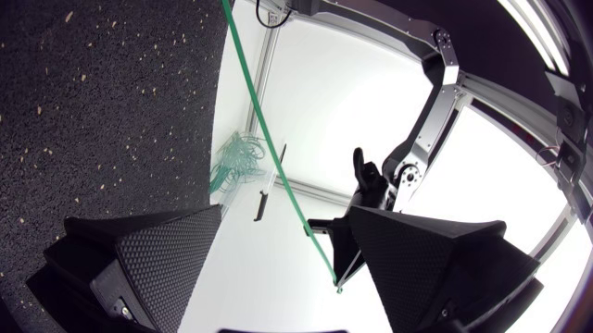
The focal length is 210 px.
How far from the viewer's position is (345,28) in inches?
24.47

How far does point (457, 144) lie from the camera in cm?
65.1

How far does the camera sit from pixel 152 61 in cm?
19.8

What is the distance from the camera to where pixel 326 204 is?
978mm

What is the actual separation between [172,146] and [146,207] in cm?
11.1

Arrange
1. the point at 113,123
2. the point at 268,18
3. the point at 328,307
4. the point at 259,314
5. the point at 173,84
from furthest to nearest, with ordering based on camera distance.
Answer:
the point at 268,18
the point at 328,307
the point at 259,314
the point at 173,84
the point at 113,123

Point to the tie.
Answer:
(262, 124)

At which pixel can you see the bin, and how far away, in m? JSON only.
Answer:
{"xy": [235, 162], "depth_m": 0.561}

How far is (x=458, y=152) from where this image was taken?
0.662 metres

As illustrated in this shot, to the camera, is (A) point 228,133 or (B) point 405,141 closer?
(B) point 405,141

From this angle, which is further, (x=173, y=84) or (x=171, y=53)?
(x=173, y=84)

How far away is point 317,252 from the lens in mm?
735

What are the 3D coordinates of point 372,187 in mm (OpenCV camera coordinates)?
(131, 48, 305)

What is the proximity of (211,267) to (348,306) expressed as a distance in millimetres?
475

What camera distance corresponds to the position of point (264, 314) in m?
0.492

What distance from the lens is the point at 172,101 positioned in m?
0.275

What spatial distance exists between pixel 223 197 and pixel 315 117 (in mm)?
474

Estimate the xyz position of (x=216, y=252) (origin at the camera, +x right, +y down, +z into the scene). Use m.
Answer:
(-0.240, 0.326, 0.627)

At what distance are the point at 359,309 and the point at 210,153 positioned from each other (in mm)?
691
